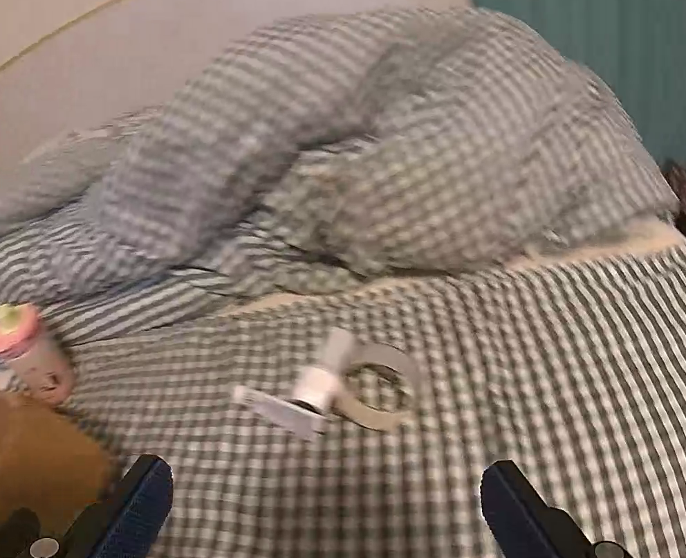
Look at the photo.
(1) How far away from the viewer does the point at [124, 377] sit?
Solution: About 50.8 cm
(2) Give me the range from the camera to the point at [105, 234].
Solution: About 49.9 cm
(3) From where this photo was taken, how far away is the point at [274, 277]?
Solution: About 56.8 cm
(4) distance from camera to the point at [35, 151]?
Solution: About 114.6 cm
